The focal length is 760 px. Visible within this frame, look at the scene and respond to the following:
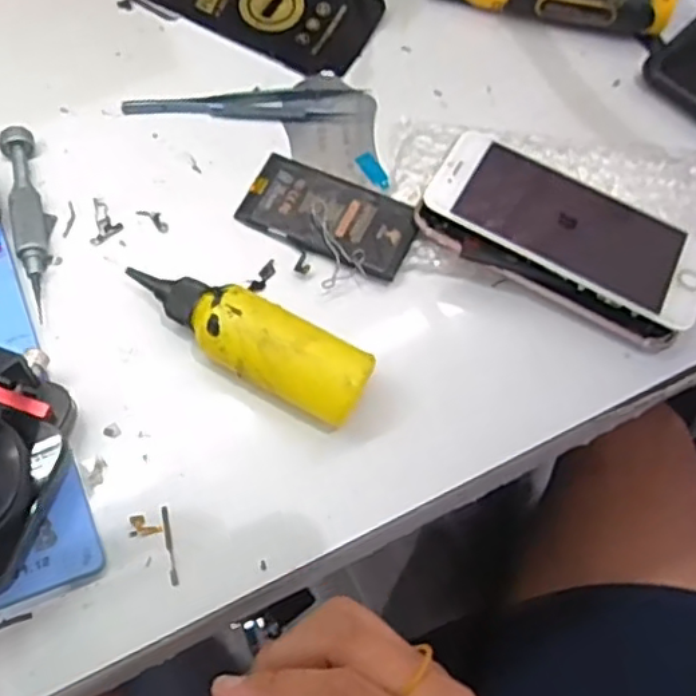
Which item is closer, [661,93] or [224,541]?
[224,541]

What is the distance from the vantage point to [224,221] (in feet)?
1.27

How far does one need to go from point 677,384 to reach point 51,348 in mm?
302

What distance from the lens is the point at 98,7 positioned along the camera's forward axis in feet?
1.43

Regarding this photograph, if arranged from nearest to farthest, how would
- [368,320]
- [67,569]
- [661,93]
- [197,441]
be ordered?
[67,569] < [197,441] < [368,320] < [661,93]

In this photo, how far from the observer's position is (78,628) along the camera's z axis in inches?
11.79

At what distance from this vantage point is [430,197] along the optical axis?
379mm

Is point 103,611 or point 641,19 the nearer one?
point 103,611

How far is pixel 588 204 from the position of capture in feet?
1.29

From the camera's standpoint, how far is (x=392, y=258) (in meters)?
0.38

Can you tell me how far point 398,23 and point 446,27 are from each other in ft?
0.09

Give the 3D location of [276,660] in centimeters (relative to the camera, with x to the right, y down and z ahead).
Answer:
(-2.9, 12.2, 29.1)

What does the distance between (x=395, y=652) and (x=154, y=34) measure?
1.164 feet

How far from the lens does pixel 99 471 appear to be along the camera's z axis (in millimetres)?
326

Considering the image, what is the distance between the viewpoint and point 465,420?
38.0cm

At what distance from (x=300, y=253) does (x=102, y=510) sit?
0.16m

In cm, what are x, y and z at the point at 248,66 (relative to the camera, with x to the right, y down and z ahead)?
(-5.8, -15.9, 42.9)

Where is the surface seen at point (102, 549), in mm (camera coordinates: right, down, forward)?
(-106, 87, 313)

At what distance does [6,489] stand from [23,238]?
138mm

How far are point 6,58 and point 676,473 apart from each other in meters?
0.53

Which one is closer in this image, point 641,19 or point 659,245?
point 659,245

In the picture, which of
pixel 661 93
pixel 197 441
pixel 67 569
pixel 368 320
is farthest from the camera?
pixel 661 93

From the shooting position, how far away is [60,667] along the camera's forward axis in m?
0.29
